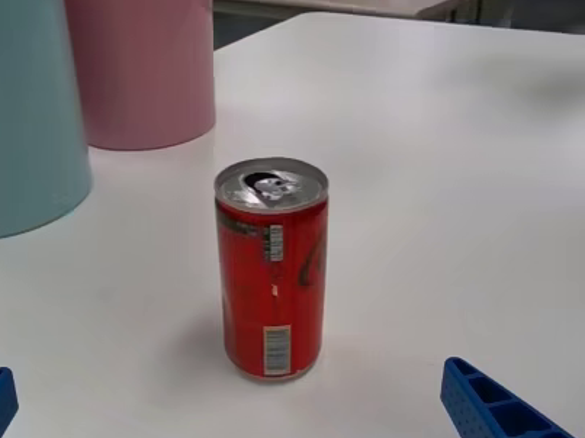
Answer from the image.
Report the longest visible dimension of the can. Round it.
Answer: Approximately 0.11m.
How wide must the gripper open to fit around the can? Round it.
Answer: Approximately 0.05m.
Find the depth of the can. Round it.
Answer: Approximately 0.25m.
